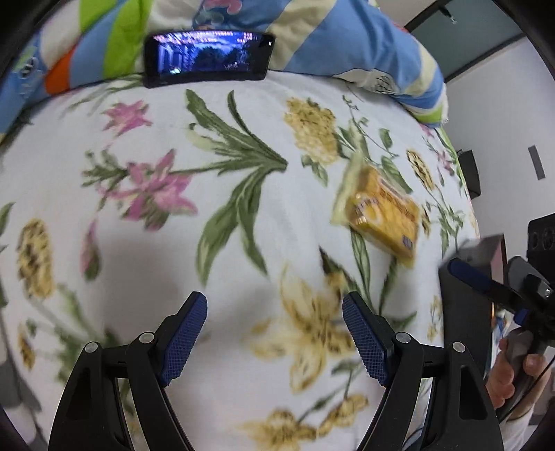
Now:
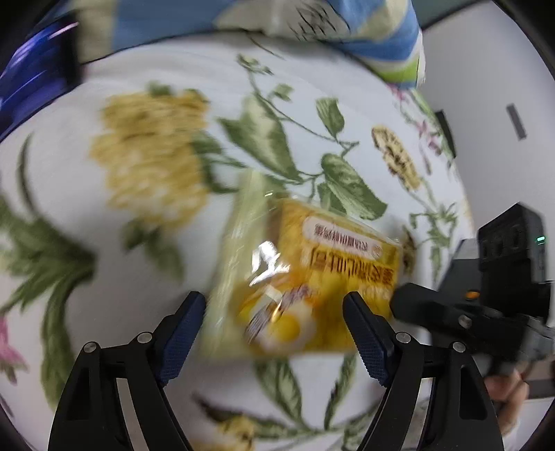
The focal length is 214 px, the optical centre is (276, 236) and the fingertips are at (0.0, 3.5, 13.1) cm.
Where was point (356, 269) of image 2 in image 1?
[397, 205]
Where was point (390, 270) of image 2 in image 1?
[414, 215]
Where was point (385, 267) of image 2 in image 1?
[411, 212]
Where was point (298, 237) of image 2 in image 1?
[375, 180]
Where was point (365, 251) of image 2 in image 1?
[401, 199]
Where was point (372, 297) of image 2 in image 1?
[406, 226]
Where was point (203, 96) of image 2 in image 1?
[333, 114]
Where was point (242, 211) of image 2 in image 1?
[352, 167]
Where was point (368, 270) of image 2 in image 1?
[403, 209]
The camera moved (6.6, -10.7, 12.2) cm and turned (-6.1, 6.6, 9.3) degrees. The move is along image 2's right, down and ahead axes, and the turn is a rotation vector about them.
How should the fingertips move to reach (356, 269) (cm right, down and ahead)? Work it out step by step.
Same point in image 1: (397, 205)
Lens distortion: too large to triangulate
Depth by eye ≈ 13.1 cm
Right of the camera ≈ 5.2 cm
Down from the camera ≈ 2.1 cm
Offset = (right, down, depth) - fingertips = (5.2, 2.1, 13.1) - (0.0, 3.5, 13.1) = (5.2, -1.4, 0.0) cm
Between the fingers? no
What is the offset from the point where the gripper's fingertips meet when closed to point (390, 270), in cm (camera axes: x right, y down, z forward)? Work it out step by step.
Same point in image 1: (414, 215)
Lens distortion: too large to triangulate
Depth by eye ≈ 14.3 cm
Right of the camera ≈ 8.6 cm
Down from the camera ≈ 2.6 cm
Offset = (right, down, depth) - fingertips = (8.6, 2.6, 14.3) - (0.0, 3.5, 13.1) = (8.6, -0.9, 1.2) cm
Between the fingers? no
